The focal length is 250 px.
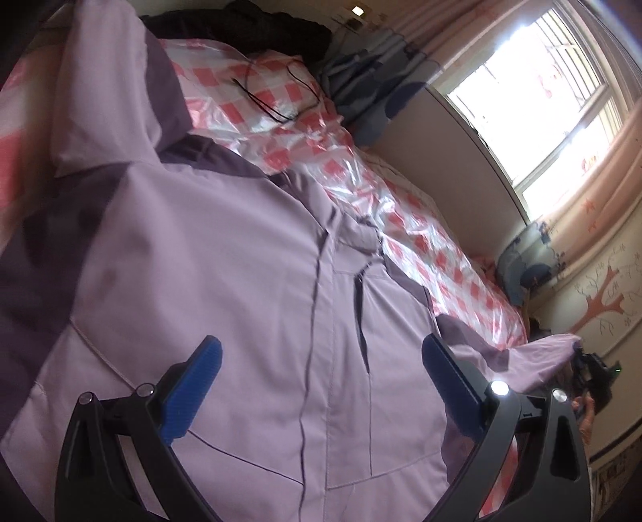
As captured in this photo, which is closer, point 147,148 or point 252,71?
point 147,148

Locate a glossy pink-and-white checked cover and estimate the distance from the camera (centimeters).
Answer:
[401,224], 64.2 centimeters

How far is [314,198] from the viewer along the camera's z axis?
0.331 m

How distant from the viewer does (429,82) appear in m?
0.604

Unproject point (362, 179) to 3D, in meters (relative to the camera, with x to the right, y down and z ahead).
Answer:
(0.114, -0.244, 0.643)

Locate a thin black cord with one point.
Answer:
[263,107]

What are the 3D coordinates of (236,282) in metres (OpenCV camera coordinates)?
(-0.068, 0.011, 0.191)

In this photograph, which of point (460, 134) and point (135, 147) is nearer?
point (135, 147)

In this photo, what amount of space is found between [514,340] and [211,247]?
3.672 feet

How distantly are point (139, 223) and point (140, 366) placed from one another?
0.094 meters

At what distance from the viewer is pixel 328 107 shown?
665 millimetres

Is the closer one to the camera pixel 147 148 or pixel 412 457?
pixel 147 148

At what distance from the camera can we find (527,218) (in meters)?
0.948

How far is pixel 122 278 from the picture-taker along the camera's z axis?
0.370ft

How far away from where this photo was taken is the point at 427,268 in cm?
65.4

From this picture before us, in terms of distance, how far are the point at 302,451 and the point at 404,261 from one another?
19.55 inches

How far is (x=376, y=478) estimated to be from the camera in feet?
0.505

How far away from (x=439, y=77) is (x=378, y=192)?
2.066 ft

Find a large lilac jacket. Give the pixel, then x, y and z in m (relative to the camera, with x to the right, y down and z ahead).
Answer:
(240, 289), at (-0.065, 0.017, 0.191)

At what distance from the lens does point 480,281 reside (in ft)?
2.763
